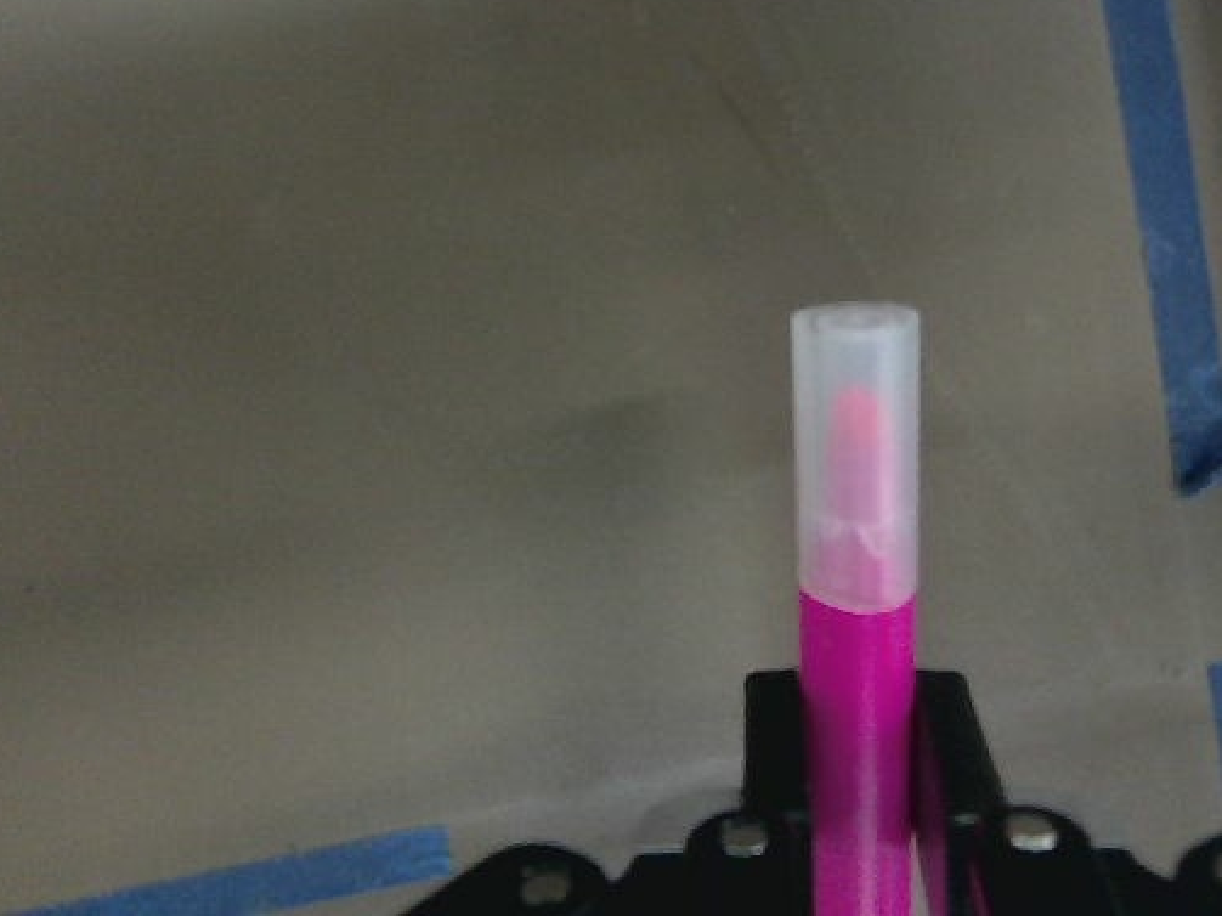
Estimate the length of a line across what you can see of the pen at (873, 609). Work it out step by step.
Real span ≈ 1.5 cm
Edge pixels: (800, 609), (914, 609)
Span in the image = 914 − 800 = 114 px
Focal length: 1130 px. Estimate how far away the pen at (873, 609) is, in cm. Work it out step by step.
Distance = focal length × real span / span in the image = 1130 × 1.5 / 114 = 14.9 cm
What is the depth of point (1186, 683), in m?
0.193
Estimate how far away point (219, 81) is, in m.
0.168
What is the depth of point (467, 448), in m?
0.181
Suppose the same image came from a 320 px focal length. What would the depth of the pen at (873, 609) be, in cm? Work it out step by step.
Distance = focal length × real span / span in the image = 320 × 1.5 / 114 = 4.2 cm
